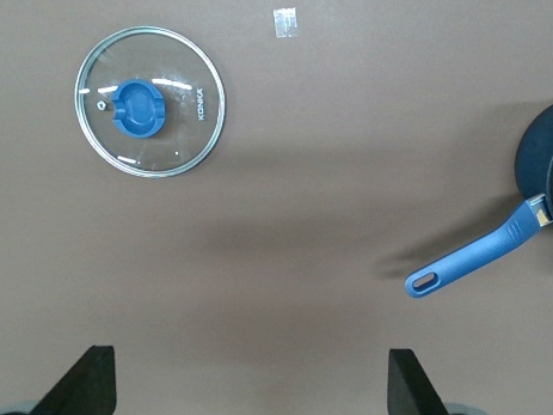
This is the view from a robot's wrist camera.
the blue knob at column 137, row 99, width
Answer in cm. No need to be exact. -> 5 cm.
Along the viewing direction, how far away is the blue knob at column 137, row 99? Answer in cm. No need to be exact. -> 49 cm.
